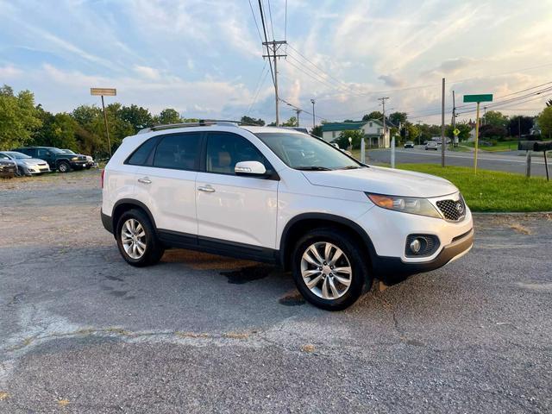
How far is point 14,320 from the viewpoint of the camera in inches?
155

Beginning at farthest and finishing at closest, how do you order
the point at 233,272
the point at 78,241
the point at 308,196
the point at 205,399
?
the point at 78,241, the point at 233,272, the point at 308,196, the point at 205,399

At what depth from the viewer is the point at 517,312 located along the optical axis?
3.86 meters

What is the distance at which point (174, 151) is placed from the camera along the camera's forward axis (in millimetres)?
5164

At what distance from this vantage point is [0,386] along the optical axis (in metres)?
2.85

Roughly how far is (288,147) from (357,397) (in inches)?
109

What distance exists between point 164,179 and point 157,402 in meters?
2.96

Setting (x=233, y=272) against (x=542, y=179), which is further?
(x=542, y=179)

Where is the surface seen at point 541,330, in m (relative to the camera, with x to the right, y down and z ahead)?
(2.21, 1.03, 3.48)

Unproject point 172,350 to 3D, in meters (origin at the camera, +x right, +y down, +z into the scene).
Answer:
(-0.82, 1.14, 3.31)

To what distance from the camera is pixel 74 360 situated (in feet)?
10.5

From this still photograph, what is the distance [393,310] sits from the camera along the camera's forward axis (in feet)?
13.1

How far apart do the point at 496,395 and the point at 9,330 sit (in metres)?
3.91

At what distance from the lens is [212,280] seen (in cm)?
495

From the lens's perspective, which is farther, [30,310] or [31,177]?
[31,177]

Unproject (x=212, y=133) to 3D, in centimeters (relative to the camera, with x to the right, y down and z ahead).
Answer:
(-74, -86, 485)

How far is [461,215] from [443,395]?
1990mm

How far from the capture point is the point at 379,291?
4.46 metres

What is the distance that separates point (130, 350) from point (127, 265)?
256 centimetres

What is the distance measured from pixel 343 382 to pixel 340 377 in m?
0.06

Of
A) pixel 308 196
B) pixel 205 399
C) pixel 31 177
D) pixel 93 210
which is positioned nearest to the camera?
pixel 205 399

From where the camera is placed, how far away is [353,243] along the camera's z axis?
380 centimetres
